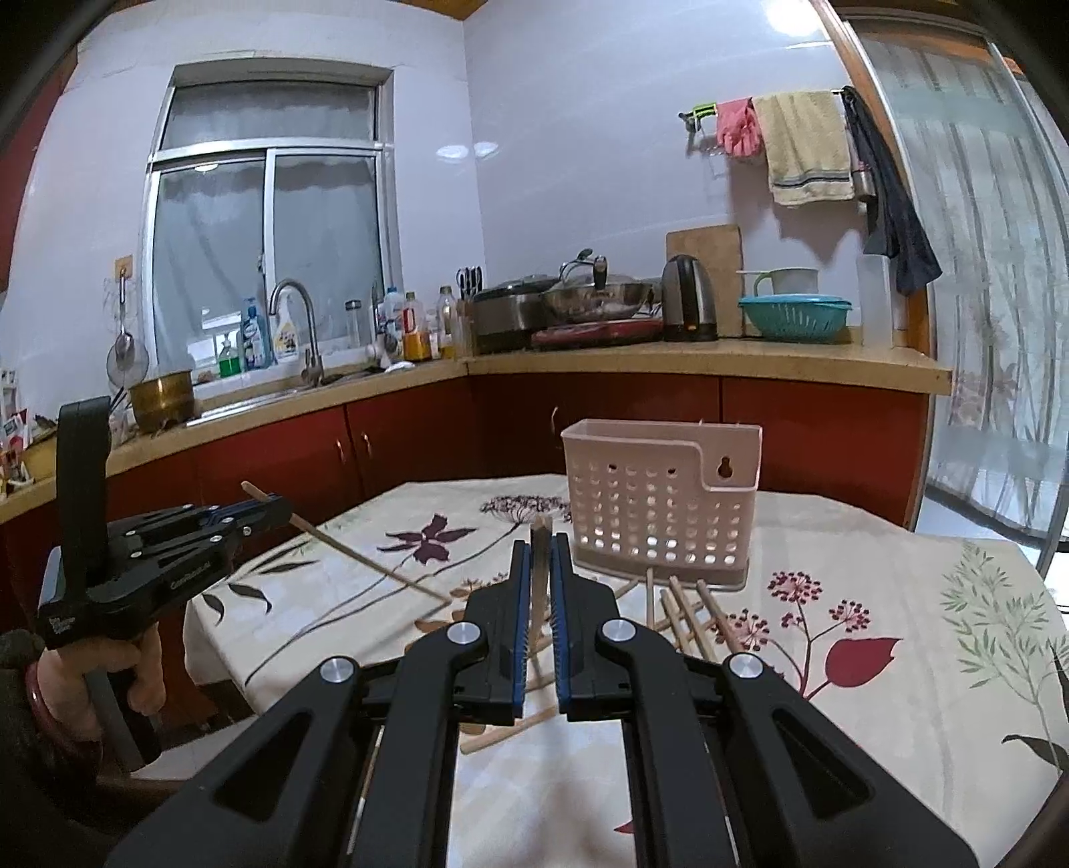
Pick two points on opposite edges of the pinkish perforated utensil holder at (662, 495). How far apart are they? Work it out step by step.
Physical span ≈ 15.3 cm
Edge pixels: (655, 580), (662, 422)
Apparent span = sqrt((662 - 655)^2 + (580 - 422)^2) = 158 px
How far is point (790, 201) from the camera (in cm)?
78.4
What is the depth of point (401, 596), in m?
0.391
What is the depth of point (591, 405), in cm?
85.9
